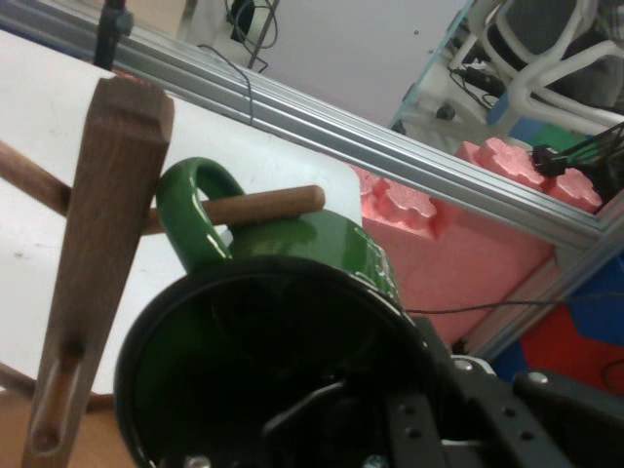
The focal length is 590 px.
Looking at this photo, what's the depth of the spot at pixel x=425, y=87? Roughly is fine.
The spot at pixel x=425, y=87 appears at a camera distance of 8 feet.
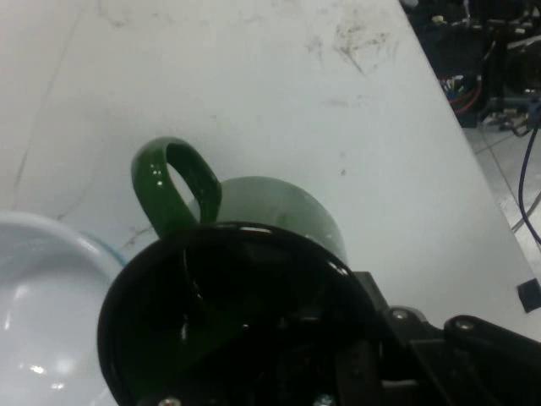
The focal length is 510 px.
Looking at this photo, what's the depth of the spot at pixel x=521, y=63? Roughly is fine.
The spot at pixel x=521, y=63 appears at a camera distance of 2 feet.
